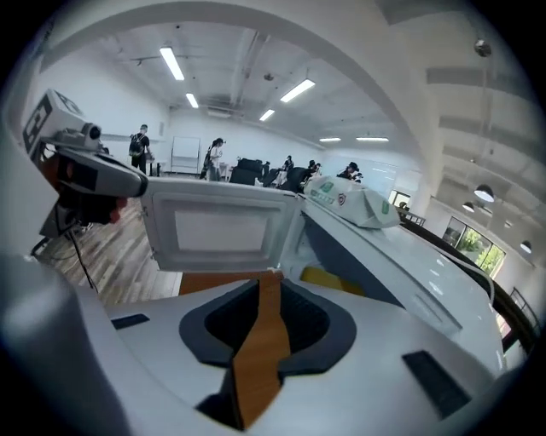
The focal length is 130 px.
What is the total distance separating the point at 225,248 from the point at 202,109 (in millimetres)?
6738

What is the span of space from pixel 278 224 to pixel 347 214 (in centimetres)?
17.6

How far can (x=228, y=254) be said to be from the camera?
0.326 metres

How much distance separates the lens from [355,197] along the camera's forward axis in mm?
170

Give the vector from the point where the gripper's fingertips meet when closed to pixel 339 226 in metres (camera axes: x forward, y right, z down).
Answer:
(0.085, 0.116, -0.037)

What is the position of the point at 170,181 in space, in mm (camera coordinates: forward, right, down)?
(205, -188, -65)

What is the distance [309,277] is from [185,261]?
311 mm

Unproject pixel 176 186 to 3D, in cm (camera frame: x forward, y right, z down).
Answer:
(21.2, -17.8, -5.7)

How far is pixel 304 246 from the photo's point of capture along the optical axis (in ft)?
1.290

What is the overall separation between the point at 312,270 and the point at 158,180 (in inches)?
15.15

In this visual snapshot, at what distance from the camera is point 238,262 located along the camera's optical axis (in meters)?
0.345

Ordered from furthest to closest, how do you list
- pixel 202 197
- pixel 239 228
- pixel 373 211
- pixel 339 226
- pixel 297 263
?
pixel 297 263 > pixel 239 228 > pixel 202 197 > pixel 339 226 > pixel 373 211

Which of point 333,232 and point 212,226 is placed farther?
point 212,226

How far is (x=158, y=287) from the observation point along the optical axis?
837mm

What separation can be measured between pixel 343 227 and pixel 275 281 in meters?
0.264

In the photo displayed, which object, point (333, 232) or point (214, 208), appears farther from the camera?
point (214, 208)

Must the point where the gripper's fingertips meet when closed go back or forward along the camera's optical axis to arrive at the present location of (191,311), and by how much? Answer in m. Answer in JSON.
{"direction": "back", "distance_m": 0.053}

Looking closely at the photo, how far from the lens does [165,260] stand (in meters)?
0.270

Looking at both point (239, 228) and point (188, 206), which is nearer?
point (188, 206)

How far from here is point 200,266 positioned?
12.25 inches

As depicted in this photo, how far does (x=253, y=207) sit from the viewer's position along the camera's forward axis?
0.286 meters

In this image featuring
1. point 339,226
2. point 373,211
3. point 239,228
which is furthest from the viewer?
point 239,228

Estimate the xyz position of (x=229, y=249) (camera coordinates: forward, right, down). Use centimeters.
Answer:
(32.1, -10.6, 8.5)

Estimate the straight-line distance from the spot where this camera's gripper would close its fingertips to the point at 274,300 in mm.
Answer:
256

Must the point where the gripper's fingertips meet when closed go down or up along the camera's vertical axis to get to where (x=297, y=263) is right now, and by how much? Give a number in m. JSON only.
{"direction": "down", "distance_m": 0.093}

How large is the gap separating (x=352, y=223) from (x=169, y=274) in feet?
4.800

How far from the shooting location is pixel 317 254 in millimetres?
404
